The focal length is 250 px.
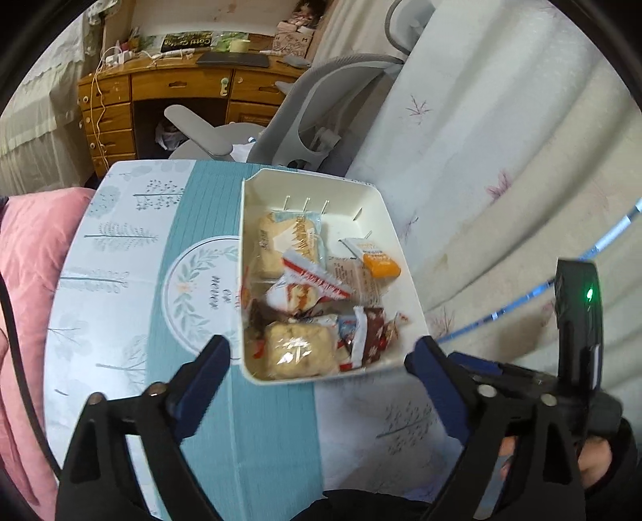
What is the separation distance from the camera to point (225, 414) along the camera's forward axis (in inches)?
10.13

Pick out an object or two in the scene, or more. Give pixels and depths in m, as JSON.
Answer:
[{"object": "grey swivel chair", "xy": [297, 120], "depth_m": 0.452}, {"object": "brown snowflake-print packet", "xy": [370, 336], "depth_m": 0.313}, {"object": "red-and-white wafer packet", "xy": [309, 284], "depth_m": 0.274}, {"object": "white flower-print drape", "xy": [481, 132], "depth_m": 0.288}, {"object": "cream rectangular plastic bin", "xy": [405, 280], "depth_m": 0.357}, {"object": "small orange sachet", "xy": [379, 263], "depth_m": 0.360}]

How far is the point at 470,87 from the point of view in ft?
0.939

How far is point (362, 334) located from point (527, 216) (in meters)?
0.267

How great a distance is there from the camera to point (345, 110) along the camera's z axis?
2.336 feet

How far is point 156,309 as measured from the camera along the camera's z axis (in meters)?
0.289

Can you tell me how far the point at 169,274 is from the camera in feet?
1.050

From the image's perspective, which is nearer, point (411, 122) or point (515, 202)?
point (515, 202)

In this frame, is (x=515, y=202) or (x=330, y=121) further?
(x=330, y=121)

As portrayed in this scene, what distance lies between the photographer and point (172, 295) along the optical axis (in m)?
0.308

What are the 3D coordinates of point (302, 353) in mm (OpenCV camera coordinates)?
(-19, 89, 261)

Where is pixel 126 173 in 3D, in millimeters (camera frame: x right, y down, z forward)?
(-410, -210, 373)

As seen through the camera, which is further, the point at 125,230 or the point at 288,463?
the point at 125,230

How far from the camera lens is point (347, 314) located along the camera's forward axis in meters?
0.351

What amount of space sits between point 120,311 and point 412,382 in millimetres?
467

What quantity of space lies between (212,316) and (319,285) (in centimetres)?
15.8

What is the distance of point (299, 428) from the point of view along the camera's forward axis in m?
0.278

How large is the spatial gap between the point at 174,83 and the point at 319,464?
4.289 feet
